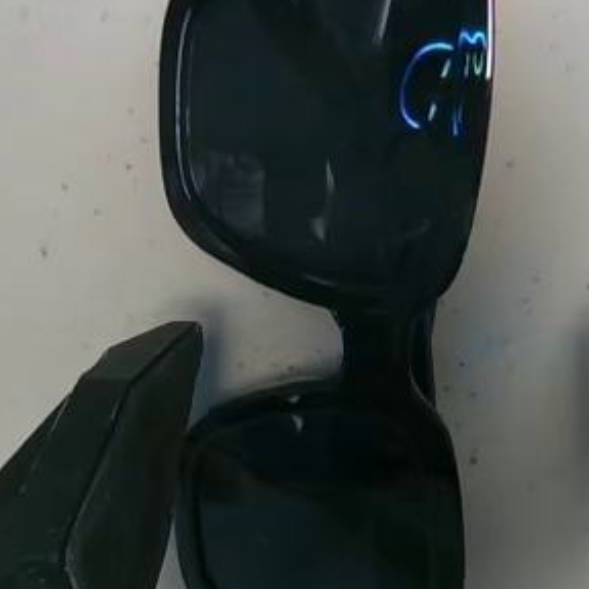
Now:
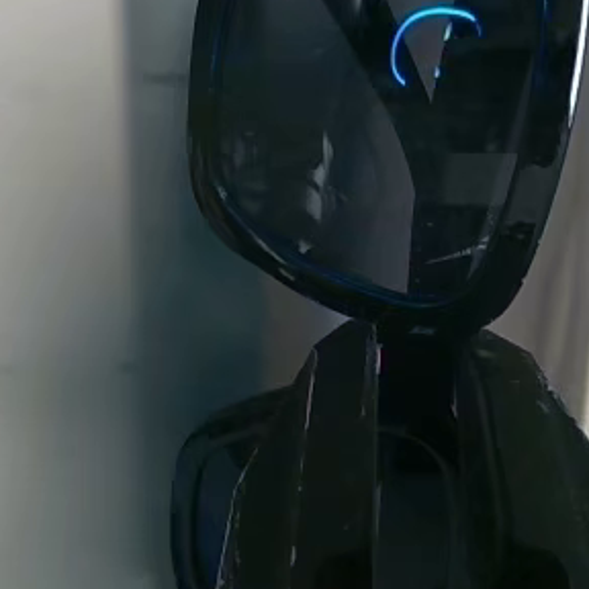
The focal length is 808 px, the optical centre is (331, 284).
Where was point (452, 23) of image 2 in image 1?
moved
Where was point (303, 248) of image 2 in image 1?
moved
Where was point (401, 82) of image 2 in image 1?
moved
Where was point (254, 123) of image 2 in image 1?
moved
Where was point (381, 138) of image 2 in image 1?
moved
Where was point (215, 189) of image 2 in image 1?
moved
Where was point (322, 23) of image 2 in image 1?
moved
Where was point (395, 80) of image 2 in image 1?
moved
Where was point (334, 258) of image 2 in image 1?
moved
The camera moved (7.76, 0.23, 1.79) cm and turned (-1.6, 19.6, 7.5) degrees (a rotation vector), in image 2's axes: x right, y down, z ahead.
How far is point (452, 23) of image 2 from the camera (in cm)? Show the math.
In image 1: it moved, so can't triangulate
Depth by eye ≈ 11.1 cm
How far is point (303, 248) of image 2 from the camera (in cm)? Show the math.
In image 1: it moved, so can't triangulate
Depth by eye ≈ 12.2 cm
